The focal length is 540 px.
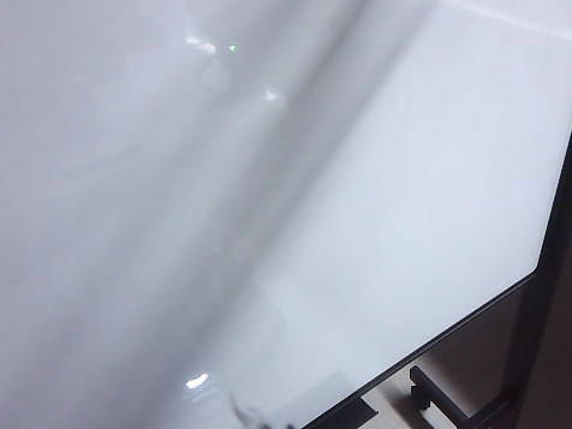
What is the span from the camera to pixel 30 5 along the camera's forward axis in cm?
26.5

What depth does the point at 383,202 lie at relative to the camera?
1.573 feet

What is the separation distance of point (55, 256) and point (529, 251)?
22.90 inches

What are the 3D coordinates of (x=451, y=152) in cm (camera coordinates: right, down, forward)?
(15.3, -5.8, 49.6)

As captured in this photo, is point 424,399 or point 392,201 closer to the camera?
point 392,201

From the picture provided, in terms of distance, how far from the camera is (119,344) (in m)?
0.401

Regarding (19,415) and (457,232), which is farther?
(457,232)

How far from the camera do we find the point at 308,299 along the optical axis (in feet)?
1.614

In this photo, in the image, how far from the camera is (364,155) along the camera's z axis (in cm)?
43.5

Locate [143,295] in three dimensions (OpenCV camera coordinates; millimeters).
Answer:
(-99, 56, 389)

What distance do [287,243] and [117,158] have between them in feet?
0.525

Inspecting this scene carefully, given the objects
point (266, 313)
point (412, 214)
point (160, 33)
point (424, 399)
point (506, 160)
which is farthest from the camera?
point (424, 399)

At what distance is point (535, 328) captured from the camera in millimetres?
822

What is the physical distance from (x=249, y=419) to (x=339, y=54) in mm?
359

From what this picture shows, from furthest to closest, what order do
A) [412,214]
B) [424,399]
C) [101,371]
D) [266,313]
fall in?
[424,399] → [412,214] → [266,313] → [101,371]

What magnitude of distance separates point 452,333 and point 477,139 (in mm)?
294

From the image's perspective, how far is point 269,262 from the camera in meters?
0.439

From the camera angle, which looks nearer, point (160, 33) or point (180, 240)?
point (160, 33)

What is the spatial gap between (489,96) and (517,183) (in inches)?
5.76

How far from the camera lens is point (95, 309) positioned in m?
0.374

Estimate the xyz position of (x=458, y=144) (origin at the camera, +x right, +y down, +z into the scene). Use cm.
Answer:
(15.9, -6.5, 49.6)

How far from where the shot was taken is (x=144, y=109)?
0.320m

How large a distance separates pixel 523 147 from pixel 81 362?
0.461m
